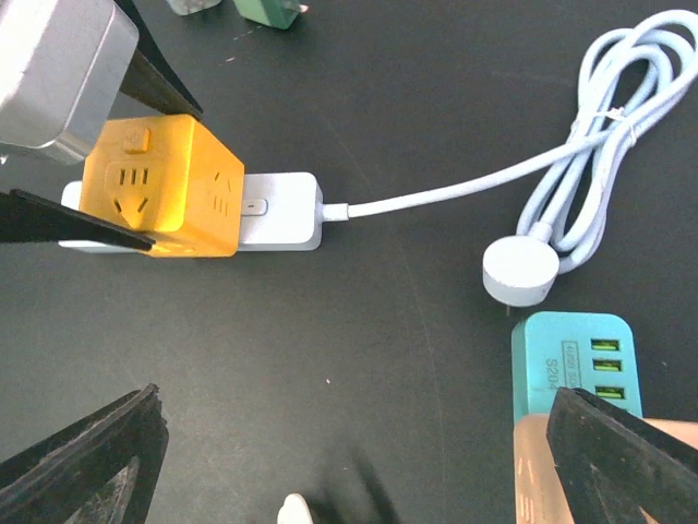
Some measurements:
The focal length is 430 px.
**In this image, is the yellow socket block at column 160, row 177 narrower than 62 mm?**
no

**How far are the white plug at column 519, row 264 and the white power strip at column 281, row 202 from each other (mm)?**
about 138 mm

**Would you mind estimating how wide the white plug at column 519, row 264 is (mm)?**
about 36 mm

